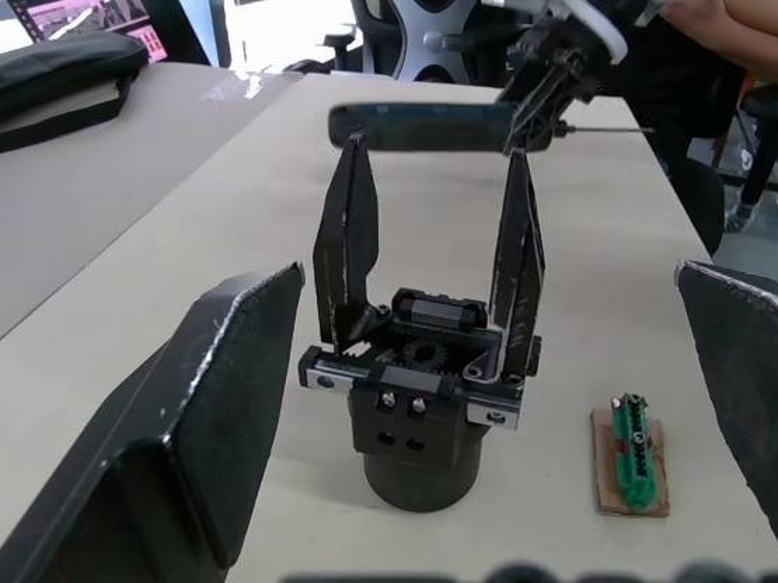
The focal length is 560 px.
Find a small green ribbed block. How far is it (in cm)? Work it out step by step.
Location: (634, 460)
Edge pixels: (625, 396), (640, 511)
Apparent span = sqrt((640 - 625)**2 + (511 - 396)**2) = 116 px
Physical span ~ 4.8 cm
Distance = focal length * physical span / apparent span = 560 * 4.8 / 116 = 23.2 cm
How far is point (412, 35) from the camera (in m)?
1.381
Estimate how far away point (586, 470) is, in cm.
23.1
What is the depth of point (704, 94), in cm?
107.0
